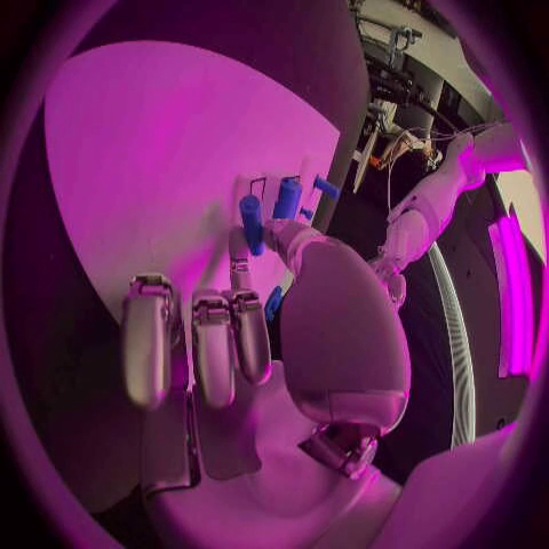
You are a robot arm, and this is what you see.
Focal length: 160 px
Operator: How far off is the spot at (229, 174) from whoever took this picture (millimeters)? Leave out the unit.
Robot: 103
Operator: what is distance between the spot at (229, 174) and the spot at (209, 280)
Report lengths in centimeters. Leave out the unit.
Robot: 7.9
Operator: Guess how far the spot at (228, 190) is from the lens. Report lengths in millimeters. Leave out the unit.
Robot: 110
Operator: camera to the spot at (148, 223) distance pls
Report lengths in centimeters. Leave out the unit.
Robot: 6.9
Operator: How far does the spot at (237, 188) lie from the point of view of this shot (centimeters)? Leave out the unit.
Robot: 11.7
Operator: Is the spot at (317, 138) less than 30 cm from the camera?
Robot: Yes.
